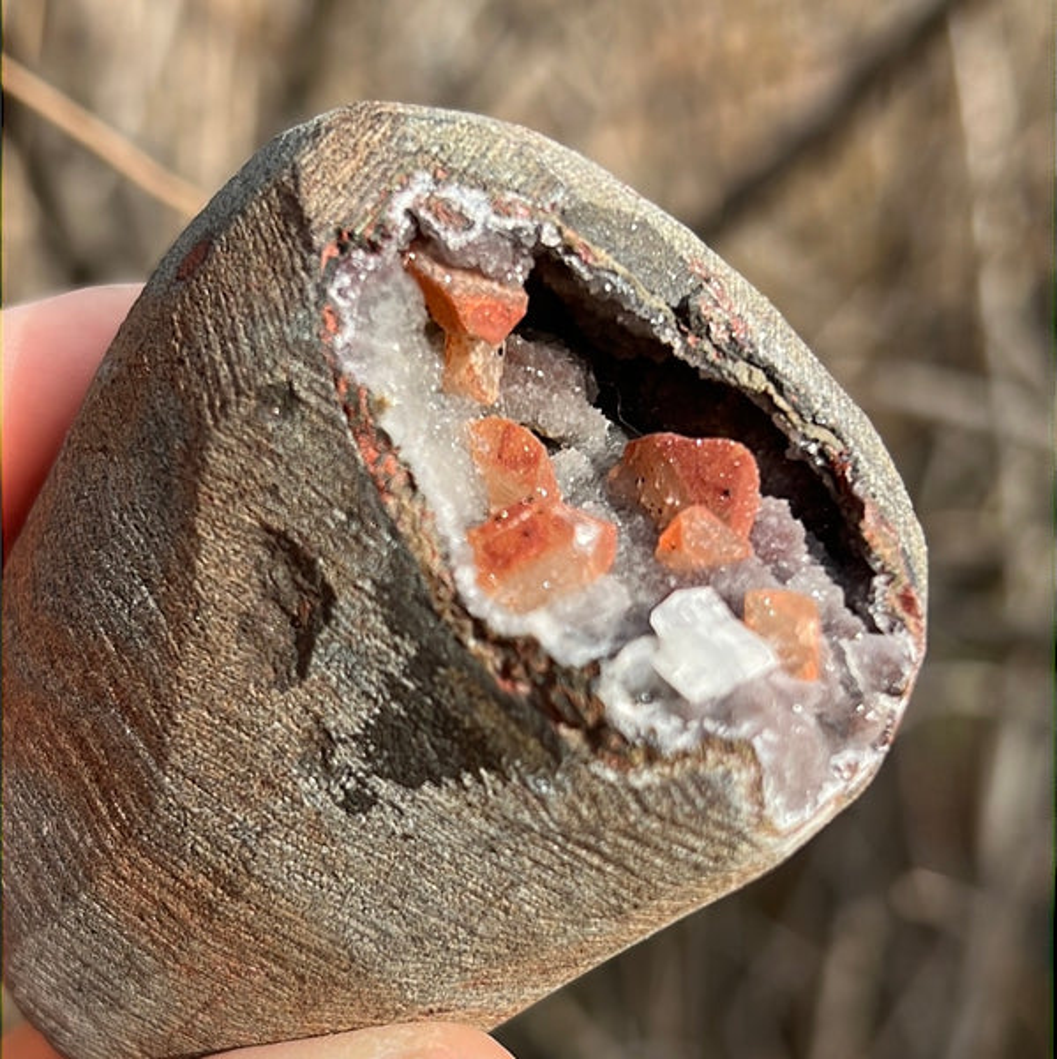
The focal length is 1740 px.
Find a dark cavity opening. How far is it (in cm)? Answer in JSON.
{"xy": [694, 412], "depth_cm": 12.5}
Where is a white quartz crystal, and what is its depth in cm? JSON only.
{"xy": [704, 646], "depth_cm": 11.0}
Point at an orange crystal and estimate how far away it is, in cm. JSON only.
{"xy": [540, 553], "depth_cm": 11.0}
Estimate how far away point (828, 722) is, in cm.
11.4
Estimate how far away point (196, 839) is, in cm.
12.2
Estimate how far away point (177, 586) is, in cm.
11.6
